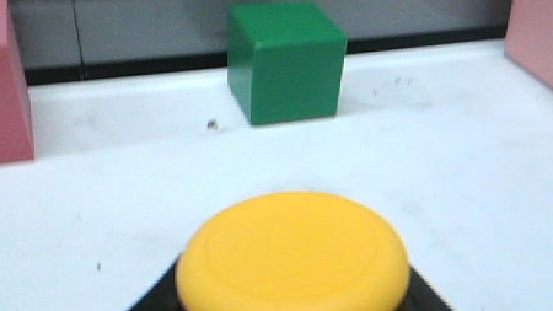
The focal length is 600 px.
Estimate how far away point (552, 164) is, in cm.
30.8
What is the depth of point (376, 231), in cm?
10.5
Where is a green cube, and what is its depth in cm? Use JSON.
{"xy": [285, 48], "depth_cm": 28.8}
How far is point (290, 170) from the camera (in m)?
0.283
